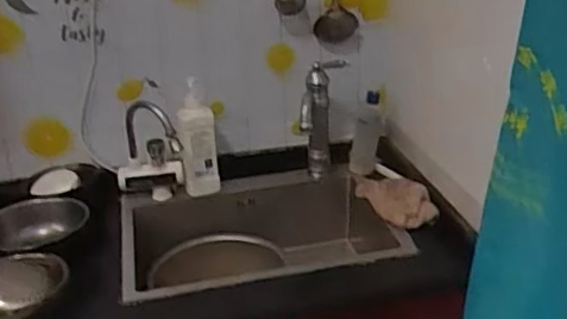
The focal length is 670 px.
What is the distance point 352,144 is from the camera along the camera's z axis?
169.0cm

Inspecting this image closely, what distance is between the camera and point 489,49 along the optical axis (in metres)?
1.588

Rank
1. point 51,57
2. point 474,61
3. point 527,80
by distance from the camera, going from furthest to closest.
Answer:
point 474,61 > point 51,57 > point 527,80

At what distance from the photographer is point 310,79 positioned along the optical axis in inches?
61.04

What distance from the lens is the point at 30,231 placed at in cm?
141.3

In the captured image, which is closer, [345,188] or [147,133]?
[147,133]

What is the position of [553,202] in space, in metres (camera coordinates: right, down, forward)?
(0.361, 0.058, 0.896)

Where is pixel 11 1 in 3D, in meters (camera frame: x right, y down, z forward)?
(-0.579, -0.335, 1.426)

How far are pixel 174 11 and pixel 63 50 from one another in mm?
260

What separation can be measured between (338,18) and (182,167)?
0.498 m

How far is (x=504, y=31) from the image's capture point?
153.4 centimetres

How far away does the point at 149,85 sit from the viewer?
153.7 centimetres

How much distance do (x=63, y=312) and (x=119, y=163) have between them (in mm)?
395

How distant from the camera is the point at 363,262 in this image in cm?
136.7

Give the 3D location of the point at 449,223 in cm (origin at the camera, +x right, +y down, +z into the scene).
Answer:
(34.8, 13.3, 140.0)

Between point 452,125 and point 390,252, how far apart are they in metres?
0.598

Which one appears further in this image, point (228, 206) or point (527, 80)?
point (228, 206)

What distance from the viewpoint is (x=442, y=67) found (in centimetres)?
172.9

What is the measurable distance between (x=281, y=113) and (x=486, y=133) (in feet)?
1.920

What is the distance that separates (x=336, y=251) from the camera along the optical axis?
5.548ft

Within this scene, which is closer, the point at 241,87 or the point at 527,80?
the point at 527,80

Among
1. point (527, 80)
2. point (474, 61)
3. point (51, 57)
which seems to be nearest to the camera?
point (527, 80)

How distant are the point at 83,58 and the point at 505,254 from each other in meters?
1.003
